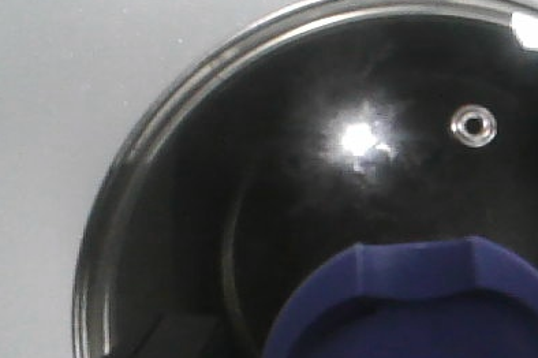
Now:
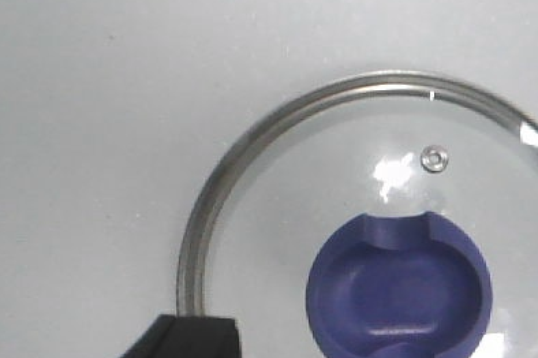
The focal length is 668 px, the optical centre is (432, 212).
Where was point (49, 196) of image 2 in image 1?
out of view
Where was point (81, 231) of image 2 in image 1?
out of view
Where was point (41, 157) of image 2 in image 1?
out of view
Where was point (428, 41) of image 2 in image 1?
out of view
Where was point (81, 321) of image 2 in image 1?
out of view
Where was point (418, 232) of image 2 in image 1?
moved
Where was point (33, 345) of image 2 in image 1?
out of view
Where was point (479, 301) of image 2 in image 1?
moved
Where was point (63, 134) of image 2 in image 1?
out of view
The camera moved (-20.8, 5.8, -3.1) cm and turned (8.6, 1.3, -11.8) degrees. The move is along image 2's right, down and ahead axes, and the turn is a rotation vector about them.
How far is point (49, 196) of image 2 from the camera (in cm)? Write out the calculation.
Match in image 1: out of view, so can't triangulate
Estimated depth ≈ 27.0 cm
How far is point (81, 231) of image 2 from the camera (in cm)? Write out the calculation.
Match in image 1: out of view, so can't triangulate
Estimated depth ≈ 27.0 cm
